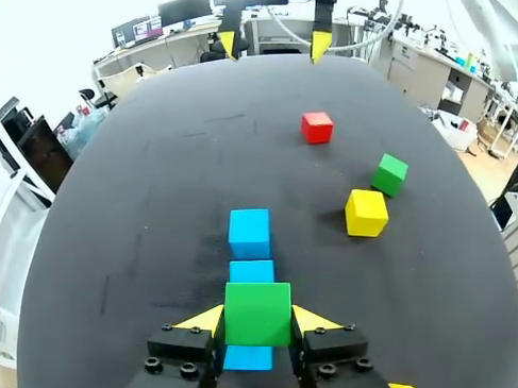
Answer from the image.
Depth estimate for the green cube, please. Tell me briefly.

Somewhere near 3.8 inches.

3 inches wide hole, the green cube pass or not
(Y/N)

Y

